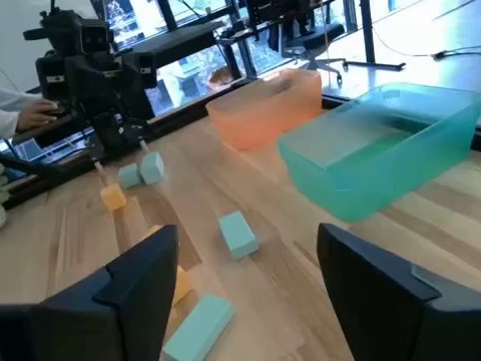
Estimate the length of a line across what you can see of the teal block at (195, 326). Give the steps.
Real span ~ 3.1 cm
Edges: (185, 319), (214, 341)
Span in the image = sqrt((214 - 185)**2 + (341 - 319)**2) = 36 px
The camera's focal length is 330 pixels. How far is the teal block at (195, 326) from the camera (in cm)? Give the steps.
Distance from the camera = focal length * real span / span in the image = 330 * 3.1 / 36 = 28.4 cm
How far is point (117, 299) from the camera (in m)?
0.06
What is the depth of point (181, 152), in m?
0.64
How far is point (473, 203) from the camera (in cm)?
30.2
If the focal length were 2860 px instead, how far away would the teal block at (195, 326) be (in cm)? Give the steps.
Distance from the camera = focal length * real span / span in the image = 2860 * 3.1 / 36 = 246.3 cm
